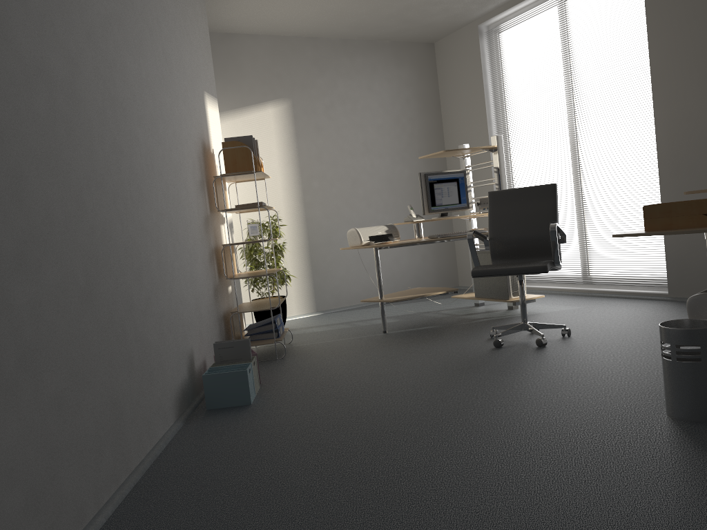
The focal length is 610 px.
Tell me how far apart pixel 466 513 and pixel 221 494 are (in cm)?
89

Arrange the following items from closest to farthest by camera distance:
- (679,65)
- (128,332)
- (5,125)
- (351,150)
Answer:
(5,125), (128,332), (679,65), (351,150)

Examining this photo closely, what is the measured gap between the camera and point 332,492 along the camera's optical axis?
2.11 m

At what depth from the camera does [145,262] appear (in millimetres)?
2899

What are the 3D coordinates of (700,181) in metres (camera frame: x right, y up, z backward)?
(2.68, 0.64, -4.72)

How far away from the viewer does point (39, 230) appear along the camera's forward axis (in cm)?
192

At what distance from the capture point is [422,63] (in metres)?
7.30

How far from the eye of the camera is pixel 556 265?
157 inches

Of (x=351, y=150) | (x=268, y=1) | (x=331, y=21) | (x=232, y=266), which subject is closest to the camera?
(x=232, y=266)

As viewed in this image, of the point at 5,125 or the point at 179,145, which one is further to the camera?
the point at 179,145

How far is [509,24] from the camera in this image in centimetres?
637

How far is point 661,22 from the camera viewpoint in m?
4.84

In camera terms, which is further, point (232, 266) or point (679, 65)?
point (679, 65)

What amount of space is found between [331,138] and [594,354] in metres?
4.04

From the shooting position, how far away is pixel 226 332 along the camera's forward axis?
460cm

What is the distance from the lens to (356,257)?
6.89 meters

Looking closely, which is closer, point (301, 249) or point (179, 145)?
point (179, 145)

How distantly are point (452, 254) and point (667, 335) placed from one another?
16.8ft

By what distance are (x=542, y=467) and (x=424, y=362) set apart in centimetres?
176

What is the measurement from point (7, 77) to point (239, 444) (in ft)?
5.58

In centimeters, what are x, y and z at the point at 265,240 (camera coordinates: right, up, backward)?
(-64, 18, -446)

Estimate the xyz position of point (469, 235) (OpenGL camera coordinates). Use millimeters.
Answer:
(778, 198, -4121)

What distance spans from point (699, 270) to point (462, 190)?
2011 millimetres
